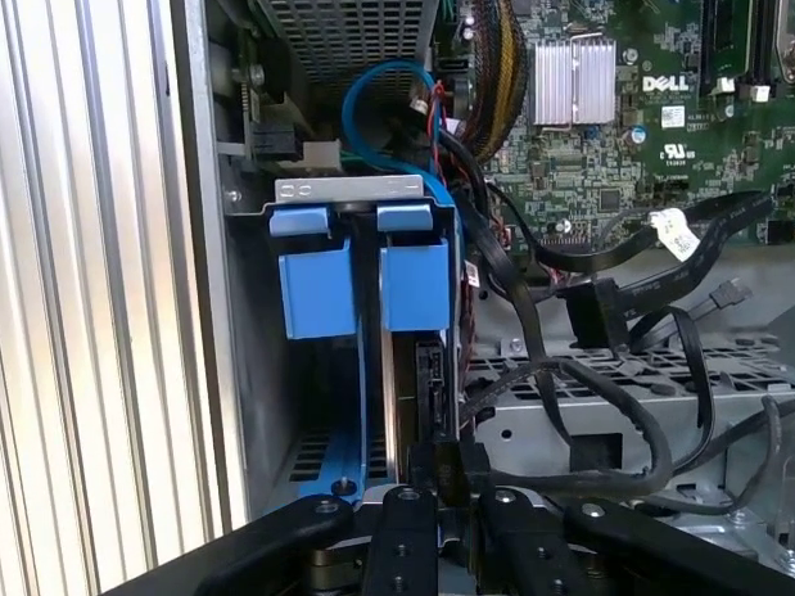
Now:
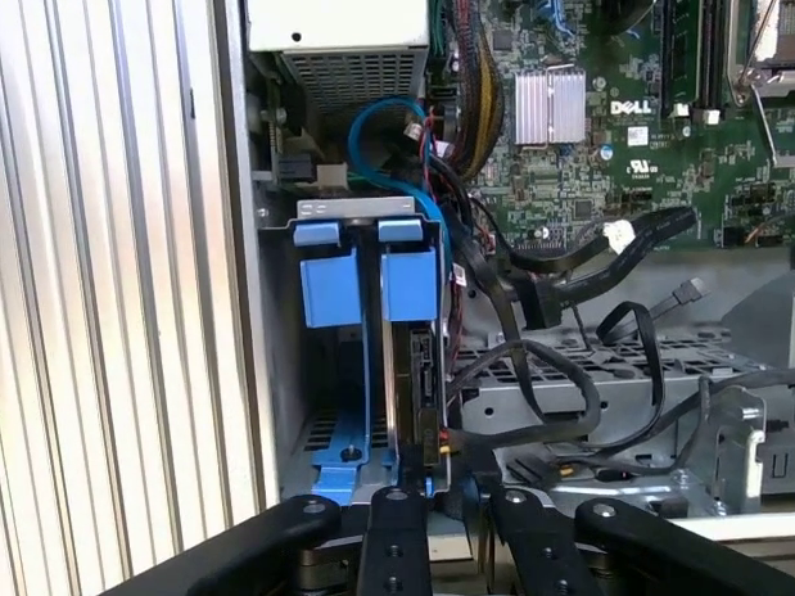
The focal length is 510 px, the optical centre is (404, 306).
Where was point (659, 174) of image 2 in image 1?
[696, 160]
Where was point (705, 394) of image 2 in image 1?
[775, 420]
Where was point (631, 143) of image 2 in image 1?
[665, 124]
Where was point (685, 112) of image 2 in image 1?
[730, 87]
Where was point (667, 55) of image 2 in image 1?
[708, 24]
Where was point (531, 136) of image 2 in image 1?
[552, 116]
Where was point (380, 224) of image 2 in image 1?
[380, 209]
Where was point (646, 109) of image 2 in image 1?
[683, 86]
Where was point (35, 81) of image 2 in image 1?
out of view
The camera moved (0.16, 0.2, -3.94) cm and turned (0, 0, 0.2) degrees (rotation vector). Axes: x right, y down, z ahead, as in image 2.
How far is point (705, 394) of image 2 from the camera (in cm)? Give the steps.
Same point in image 1: (775, 420)
Lens distortion: small
Without the rotation = (775, 420) rotated by (0, 0, -0.2) degrees = (775, 419)
Parallax in x = 775 - 705 = 70 px
Pixels from centre = 775 - 404 = 371 px
Depth = (focal length * move right - pixels from centre * move ahead) / parallax = (510 * 0.16 - 371 * (-3.94)) / 70 = (81.6 - (-1461.74)) / 70 = 1543.34 / 70 = 22.0 cm
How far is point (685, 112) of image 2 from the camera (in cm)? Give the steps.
Same point in image 1: (730, 87)
Lens distortion: small
Without the rotation = (730, 87) rotated by (0, 0, -0.2) degrees = (729, 86)
Parallax in x = 729 - 685 = 44 px
Pixels from centre = 729 - 404 = 325 px
Depth = (focal length * move right - pixels from centre * move ahead) / parallax = (510 * 0.16 - 325 * (-3.94)) / 44 = (81.6 - (-1280.5)) / 44 = 1362.1 / 44 = 31.0 cm
